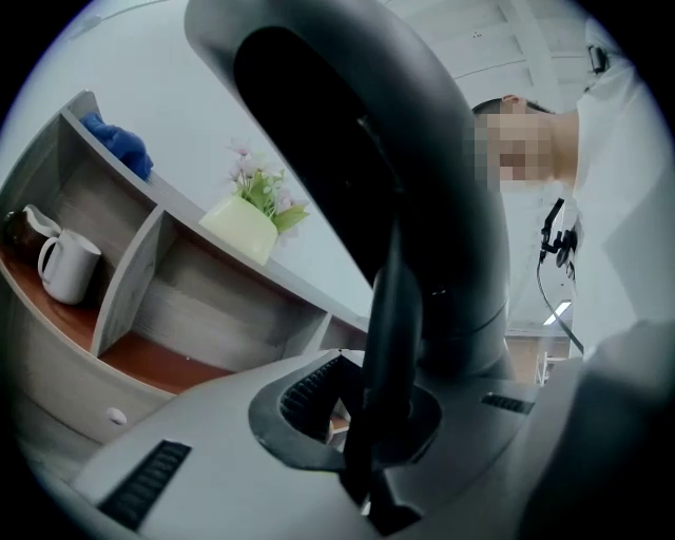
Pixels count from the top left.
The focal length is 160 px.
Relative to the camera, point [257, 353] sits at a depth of 0.32 meters.
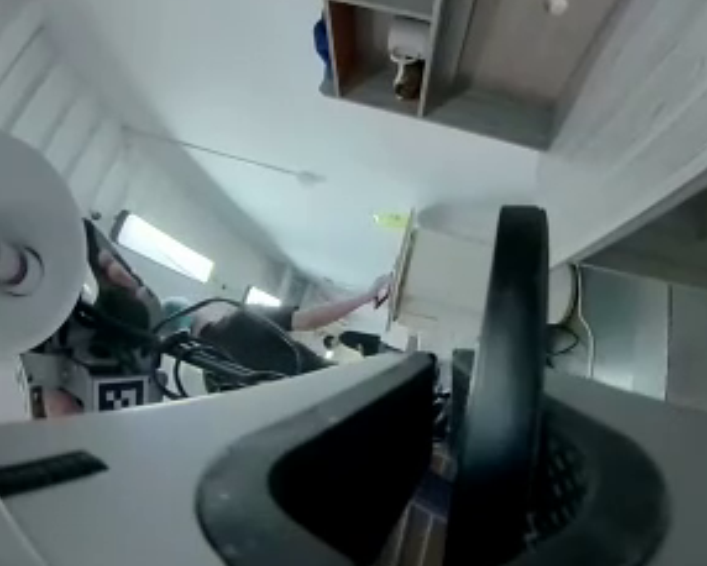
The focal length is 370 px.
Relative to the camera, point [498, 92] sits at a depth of 0.82 meters.
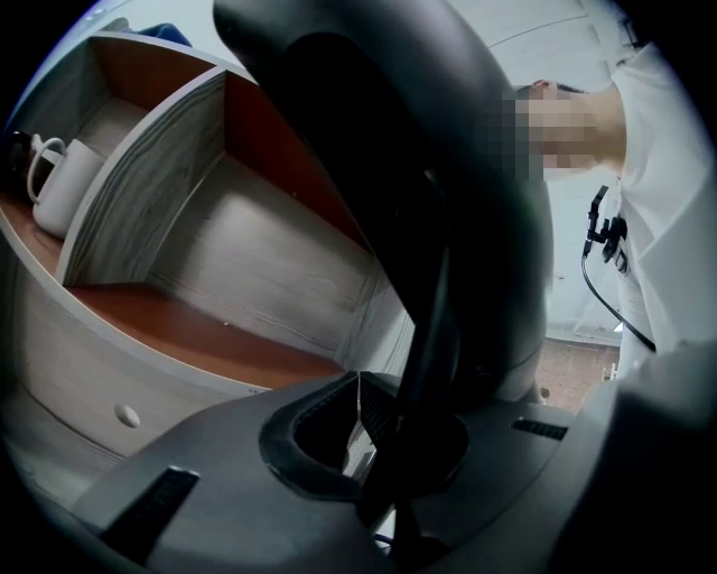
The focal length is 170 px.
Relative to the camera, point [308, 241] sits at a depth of 0.26 meters.
